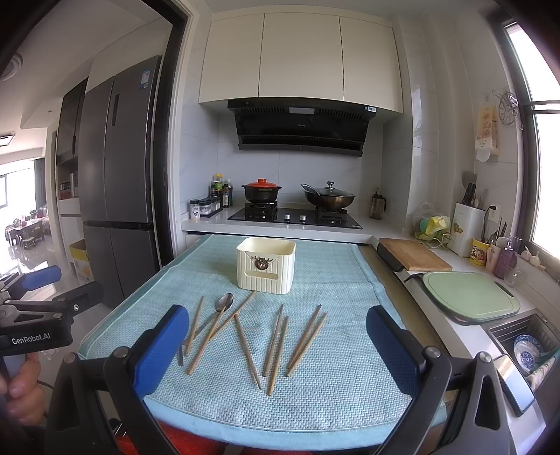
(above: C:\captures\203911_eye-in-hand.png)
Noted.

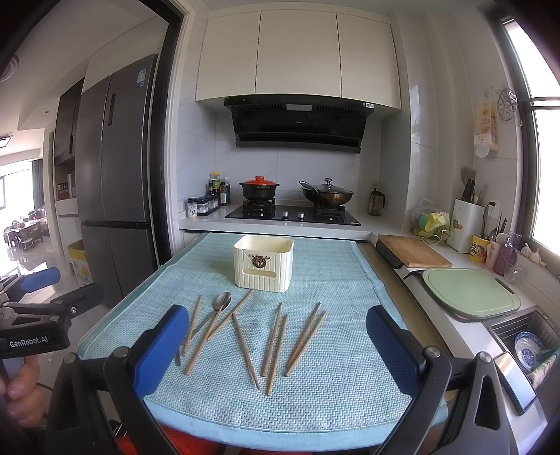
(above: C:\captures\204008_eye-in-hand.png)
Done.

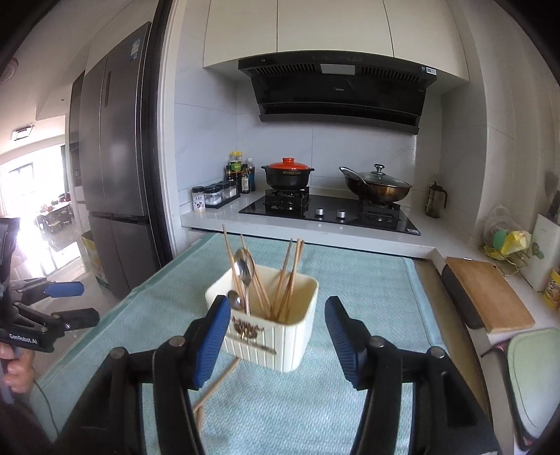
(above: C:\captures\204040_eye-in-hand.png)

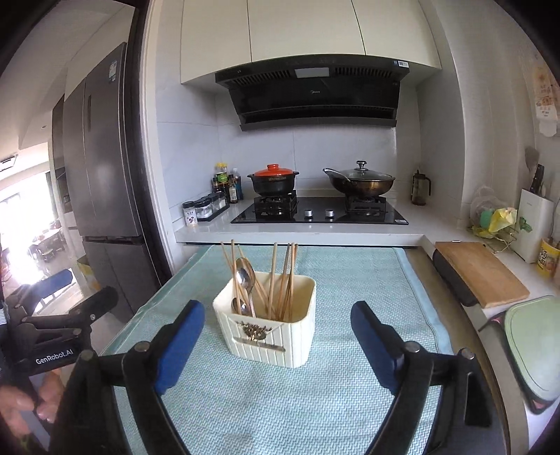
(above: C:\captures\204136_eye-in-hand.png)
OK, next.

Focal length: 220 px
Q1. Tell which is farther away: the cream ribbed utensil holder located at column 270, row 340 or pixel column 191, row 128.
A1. Pixel column 191, row 128

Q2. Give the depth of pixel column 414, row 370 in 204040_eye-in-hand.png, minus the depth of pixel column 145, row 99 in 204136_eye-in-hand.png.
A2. -0.535m

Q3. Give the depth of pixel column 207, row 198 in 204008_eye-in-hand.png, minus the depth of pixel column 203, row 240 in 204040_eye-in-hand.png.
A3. 0.445m

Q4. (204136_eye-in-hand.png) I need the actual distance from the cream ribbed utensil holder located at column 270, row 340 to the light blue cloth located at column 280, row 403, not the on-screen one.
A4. 0.112m

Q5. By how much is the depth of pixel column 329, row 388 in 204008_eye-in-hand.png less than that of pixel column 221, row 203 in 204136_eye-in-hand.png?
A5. 0.814m

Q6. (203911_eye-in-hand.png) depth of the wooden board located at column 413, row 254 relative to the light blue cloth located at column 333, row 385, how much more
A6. 0.402m

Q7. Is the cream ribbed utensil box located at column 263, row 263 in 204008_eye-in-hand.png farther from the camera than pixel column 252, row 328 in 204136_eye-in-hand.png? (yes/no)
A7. Yes

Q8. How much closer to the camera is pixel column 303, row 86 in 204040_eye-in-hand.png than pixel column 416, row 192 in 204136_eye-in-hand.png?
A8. 0.150m

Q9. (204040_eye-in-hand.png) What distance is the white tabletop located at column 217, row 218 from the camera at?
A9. 0.840m

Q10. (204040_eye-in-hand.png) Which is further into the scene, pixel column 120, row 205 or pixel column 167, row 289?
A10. Pixel column 120, row 205

